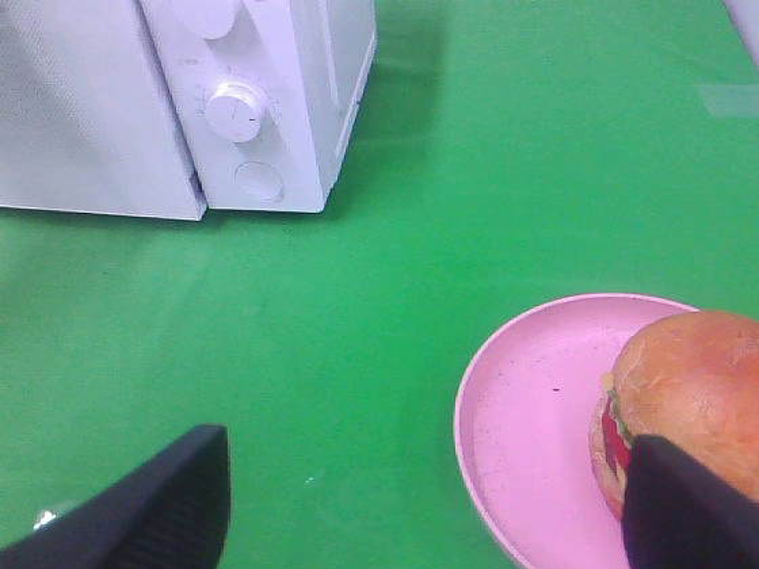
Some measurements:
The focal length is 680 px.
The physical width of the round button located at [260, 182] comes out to 3.5 cm.
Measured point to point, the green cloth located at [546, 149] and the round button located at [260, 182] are 25.0 cm apart.
